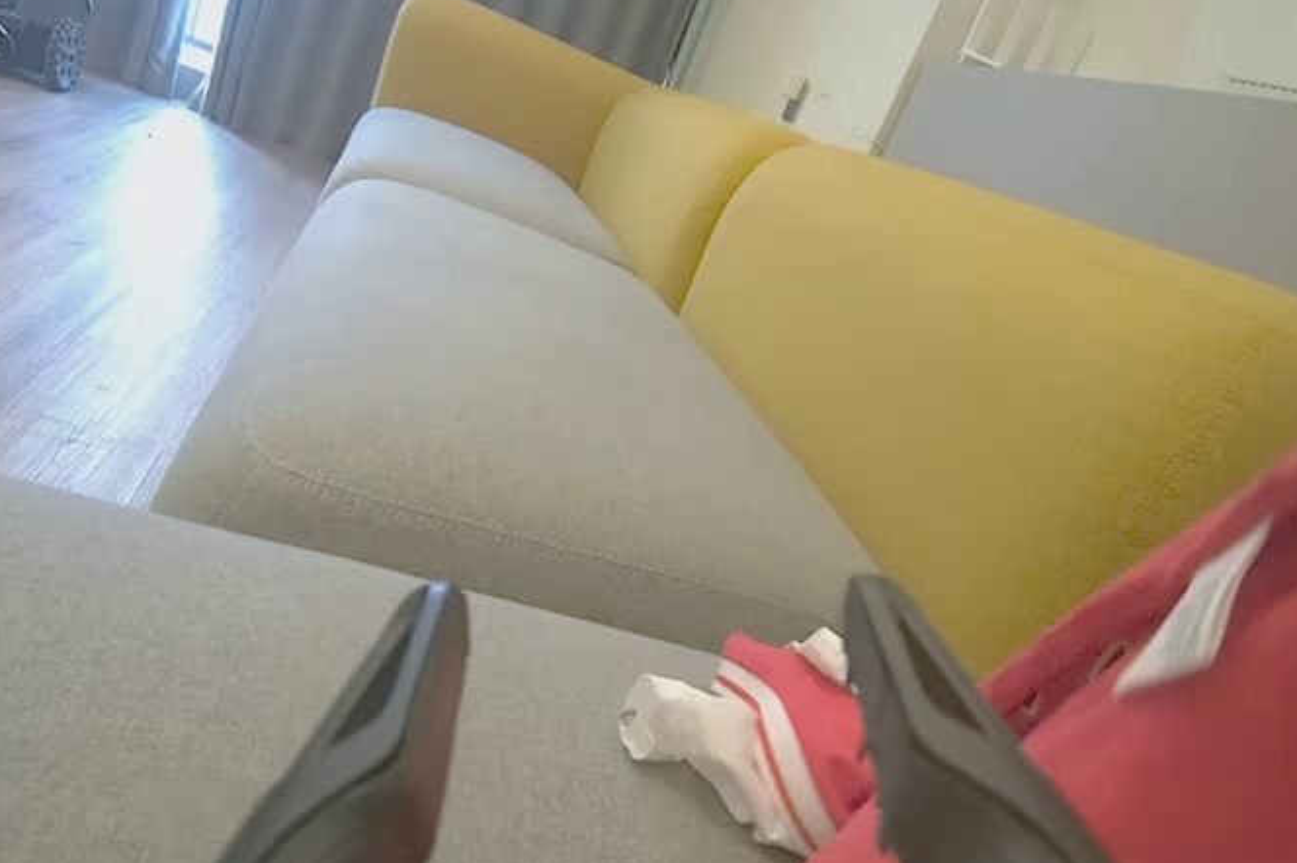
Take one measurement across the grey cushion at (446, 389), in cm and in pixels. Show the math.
Actual size ≈ 51.0 cm
Endpoints: (245, 339), (809, 481)
Size in pixels = √((809 - 245)² + (481 - 339)²) = 582 px
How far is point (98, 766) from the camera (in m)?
0.274
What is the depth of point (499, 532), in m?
0.620
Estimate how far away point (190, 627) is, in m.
0.351
